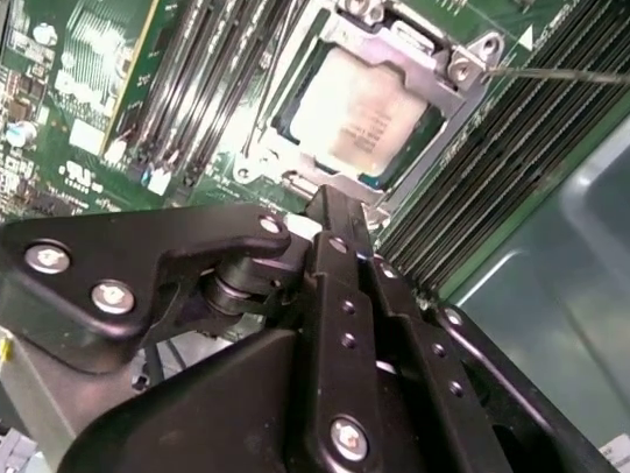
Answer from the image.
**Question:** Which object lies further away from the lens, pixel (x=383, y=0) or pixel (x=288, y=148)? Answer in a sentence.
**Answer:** Between pixel (x=383, y=0) and pixel (x=288, y=148), the greater distance from the camera belongs to pixel (x=288, y=148).

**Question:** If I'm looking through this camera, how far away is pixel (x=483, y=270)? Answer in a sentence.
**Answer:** The camera sees pixel (x=483, y=270) at a depth of 221 mm.

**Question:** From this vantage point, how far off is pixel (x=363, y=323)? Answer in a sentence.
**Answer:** Pixel (x=363, y=323) has a depth from the camera of 94 mm.

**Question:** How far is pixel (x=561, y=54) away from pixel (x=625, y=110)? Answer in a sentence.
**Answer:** Pixel (x=561, y=54) and pixel (x=625, y=110) sit about 37 mm from each other.

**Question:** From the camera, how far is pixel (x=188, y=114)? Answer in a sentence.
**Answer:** The distance from the camera to pixel (x=188, y=114) comes out to 188 mm.

